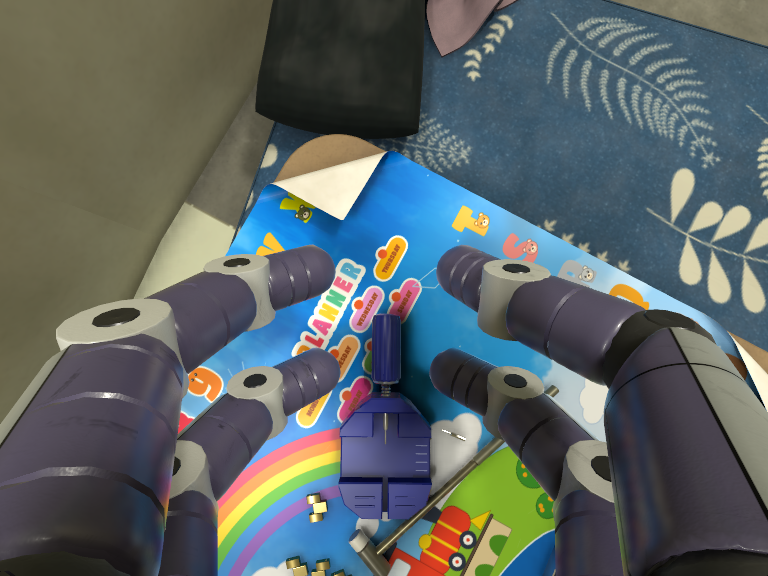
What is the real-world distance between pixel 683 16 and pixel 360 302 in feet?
2.710

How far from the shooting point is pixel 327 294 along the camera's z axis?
0.256 meters

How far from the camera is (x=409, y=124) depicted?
18.96 inches

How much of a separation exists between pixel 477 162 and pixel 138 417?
0.542 meters

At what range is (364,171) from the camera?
248 millimetres

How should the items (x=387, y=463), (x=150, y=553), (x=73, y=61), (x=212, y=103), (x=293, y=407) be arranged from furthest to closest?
(x=212, y=103)
(x=73, y=61)
(x=387, y=463)
(x=293, y=407)
(x=150, y=553)

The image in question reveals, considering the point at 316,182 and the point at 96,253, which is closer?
the point at 316,182

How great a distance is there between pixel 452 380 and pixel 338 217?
0.401 ft

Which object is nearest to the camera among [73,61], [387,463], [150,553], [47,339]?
[150,553]

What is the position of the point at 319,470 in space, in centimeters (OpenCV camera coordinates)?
(-4.2, 11.8, 24.6)

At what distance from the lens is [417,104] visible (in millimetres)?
477

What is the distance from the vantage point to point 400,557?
9.50 inches

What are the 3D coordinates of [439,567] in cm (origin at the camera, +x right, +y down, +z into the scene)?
(3.5, 17.7, 24.1)

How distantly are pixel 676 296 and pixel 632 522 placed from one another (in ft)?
1.937

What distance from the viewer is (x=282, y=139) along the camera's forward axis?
548mm

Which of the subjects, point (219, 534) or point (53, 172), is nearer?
point (219, 534)

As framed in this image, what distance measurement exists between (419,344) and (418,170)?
0.119 metres

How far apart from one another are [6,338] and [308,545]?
438 millimetres

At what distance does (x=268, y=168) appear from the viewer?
54.5 centimetres

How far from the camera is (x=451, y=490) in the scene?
24.5 cm

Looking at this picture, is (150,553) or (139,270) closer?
(150,553)

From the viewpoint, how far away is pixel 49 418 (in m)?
0.070

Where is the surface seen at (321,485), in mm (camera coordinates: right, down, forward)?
(-40, 127, 245)
